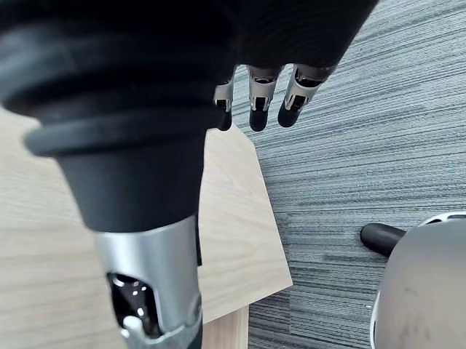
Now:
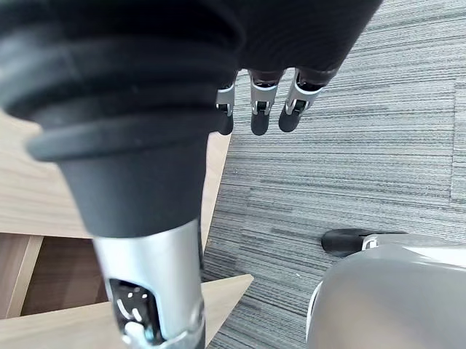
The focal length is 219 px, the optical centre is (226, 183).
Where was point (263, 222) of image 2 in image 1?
[313, 250]
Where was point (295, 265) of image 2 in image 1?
[363, 295]
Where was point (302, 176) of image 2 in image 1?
[346, 192]
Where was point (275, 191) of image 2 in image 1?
[318, 213]
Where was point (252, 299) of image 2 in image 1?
[319, 341]
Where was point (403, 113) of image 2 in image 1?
[443, 110]
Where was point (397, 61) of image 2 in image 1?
[420, 59]
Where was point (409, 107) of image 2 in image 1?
[448, 103]
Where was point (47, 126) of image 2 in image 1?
on the gripper
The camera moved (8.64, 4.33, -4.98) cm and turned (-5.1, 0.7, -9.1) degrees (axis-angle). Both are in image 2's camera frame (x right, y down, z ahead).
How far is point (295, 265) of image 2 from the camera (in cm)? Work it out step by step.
In image 1: (363, 295)
Lens distortion: small
With the camera's turn undone = (363, 295) rotated by (5.1, -0.7, 9.1) degrees = (337, 289)
Disparity in x = 337 - 295 = 42 px
Pixels from centre = 337 - 226 = 111 px
Depth = (focal length × move right - pixels from centre × move ahead) / disparity = (219 × 8.64 - 111 × (-4.98)) / 42 = (1892.16 - (-552.78)) / 42 = 2444.94 / 42 = 58.2 cm
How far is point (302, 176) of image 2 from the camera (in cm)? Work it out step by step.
In image 1: (346, 192)
Lens distortion: small
With the camera's turn undone = (346, 192) rotated by (5.1, -0.7, 9.1) degrees = (341, 191)
Disparity in x = 341 - 302 = 39 px
Pixels from centre = 341 - 226 = 115 px
Depth = (focal length × move right - pixels from centre × move ahead) / disparity = (219 × 8.64 - 115 × (-4.98)) / 39 = (1892.16 - (-572.7)) / 39 = 2464.86 / 39 = 63.2 cm
